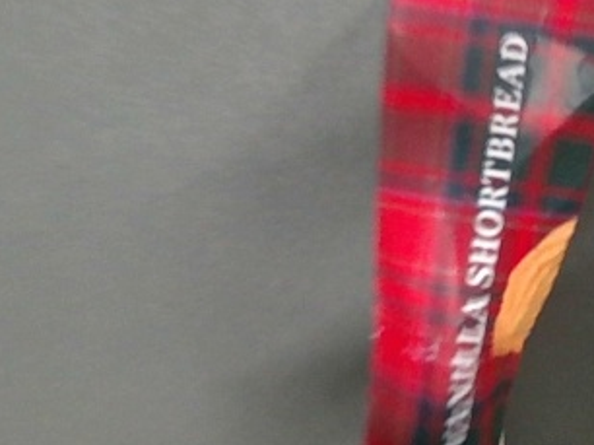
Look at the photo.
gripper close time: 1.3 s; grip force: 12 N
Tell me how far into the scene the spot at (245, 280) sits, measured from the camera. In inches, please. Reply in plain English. It's 9.4 inches away.
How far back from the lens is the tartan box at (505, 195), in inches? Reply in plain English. 4.8 inches or so.
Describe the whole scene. A red tartan package labelled vanilla shortbread stands at the right side of the photo, partly cut off by the edge. The rest of the view is mostly a plain grey surface, and the picture is a little blurry.
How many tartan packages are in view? One.
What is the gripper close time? 1.3 s
